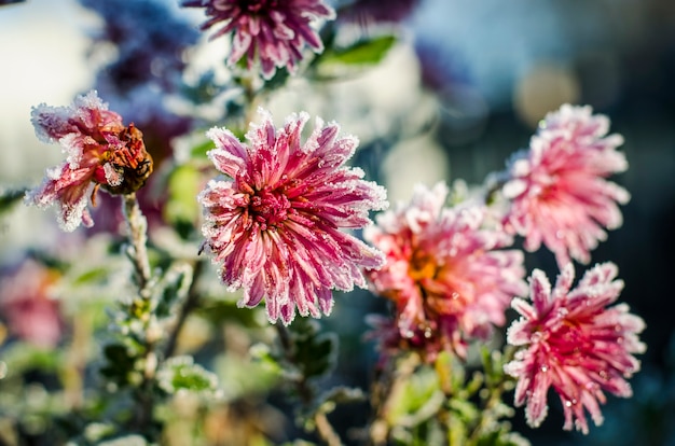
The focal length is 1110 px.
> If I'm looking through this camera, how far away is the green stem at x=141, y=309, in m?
Around 0.255 meters.
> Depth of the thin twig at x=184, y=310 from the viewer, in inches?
Looks like 12.4 inches.
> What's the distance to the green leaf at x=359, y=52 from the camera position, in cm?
Maybe 31.8 centimeters.
